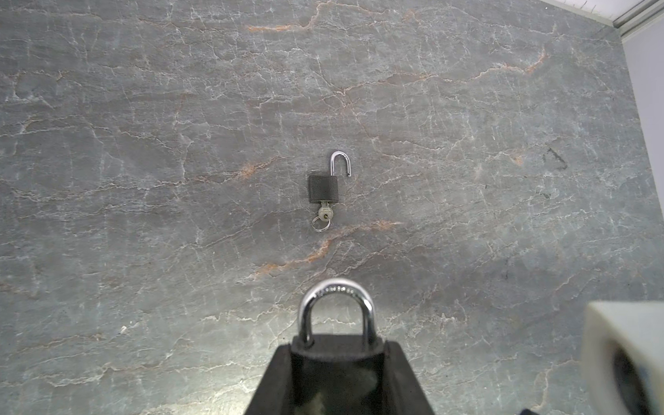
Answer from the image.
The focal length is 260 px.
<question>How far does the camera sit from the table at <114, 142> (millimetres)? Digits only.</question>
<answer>259</answer>
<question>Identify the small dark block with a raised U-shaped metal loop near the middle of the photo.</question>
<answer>It is an open padlock.</answer>
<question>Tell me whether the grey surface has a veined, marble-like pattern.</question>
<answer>Yes, the grey surface has a veined, marble-like pattern.</answer>
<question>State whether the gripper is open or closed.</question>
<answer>Closed around an object</answer>
